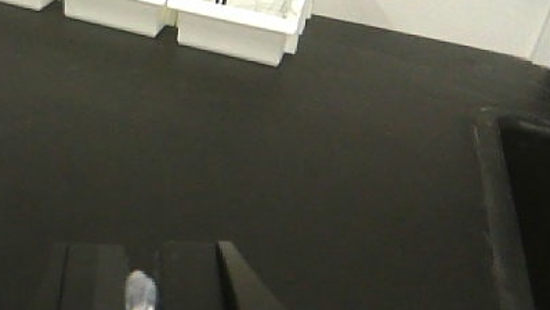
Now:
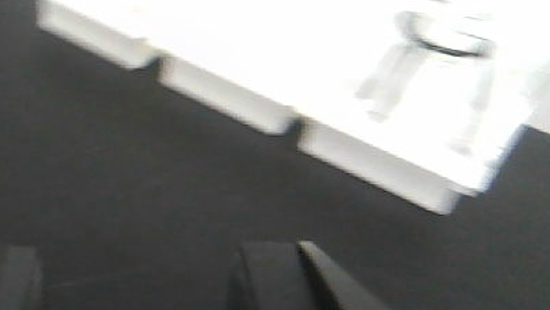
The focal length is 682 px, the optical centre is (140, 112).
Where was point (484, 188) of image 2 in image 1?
[308, 54]
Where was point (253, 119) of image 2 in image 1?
[139, 27]
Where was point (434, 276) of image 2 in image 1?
[279, 98]
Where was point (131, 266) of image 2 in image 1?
[68, 113]
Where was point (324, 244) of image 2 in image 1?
[202, 89]
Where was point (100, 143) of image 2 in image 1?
[26, 53]
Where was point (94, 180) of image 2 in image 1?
[27, 73]
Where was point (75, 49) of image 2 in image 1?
out of view
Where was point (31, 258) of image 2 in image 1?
on the gripper
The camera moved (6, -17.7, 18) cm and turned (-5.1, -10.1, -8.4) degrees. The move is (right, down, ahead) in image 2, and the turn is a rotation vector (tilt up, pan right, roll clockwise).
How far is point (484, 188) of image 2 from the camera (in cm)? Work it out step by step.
Same point in image 1: (308, 54)
Lens distortion: small
Corrected for the turn = (308, 54) rotated by (5.1, 10.1, 8.4) degrees = (457, 23)
Shift in y = 23 − 188 = -165 px
Pixels from centre = 23 − 112 = -89 px
Depth = (focal length × move down − pixels from centre × move ahead) ÷ shift = (682 × (-17.7) − (-89) × 18) ÷ (-165) = (-12071.4 − (-1602)) ÷ (-165) = -10469.4 ÷ (-165) = 63.5 cm
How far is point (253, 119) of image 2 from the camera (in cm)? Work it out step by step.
Same point in image 1: (139, 27)
Lens distortion: small
Corrected for the turn = (139, 27) rotated by (5.1, 10.1, 8.4) degrees = (279, -28)
Shift in y = -28 − 119 = -147 px
Pixels from centre = -28 − 112 = -140 px
Depth = (focal length × move down − pixels from centre × move ahead) ÷ shift = (682 × (-17.7) − (-140) × 18) ÷ (-147) = (-12071.4 − (-2520)) ÷ (-147) = -9551.4 ÷ (-147) = 65.0 cm
